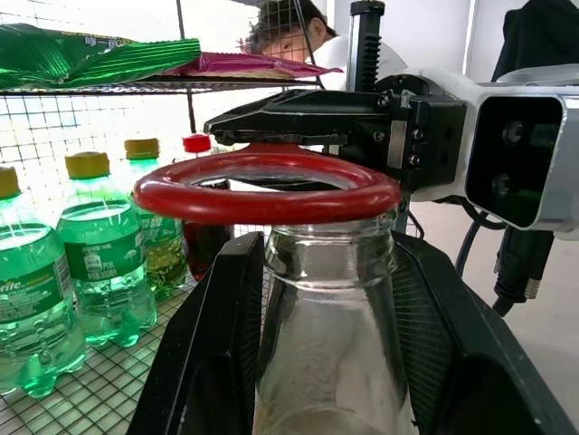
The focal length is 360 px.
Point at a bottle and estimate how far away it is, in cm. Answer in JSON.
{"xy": [99, 228], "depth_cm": 25.8}
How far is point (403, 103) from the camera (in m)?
0.129
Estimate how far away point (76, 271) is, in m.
0.259
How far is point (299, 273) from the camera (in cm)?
7.7
